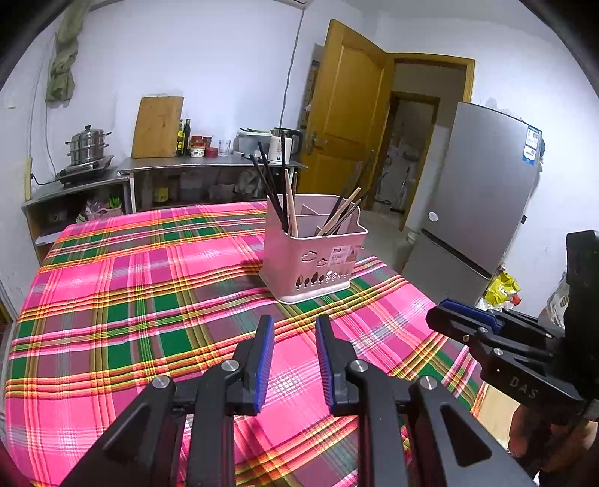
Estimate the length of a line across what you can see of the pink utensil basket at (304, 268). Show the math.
Real size: about 18.0 cm
Edge pixels: (308, 299), (319, 195)
Apparent size = sqrt((319 - 308)^2 + (299 - 195)^2) = 105 px
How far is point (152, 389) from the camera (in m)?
0.059
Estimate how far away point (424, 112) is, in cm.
245.3
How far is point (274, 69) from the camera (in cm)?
133.2
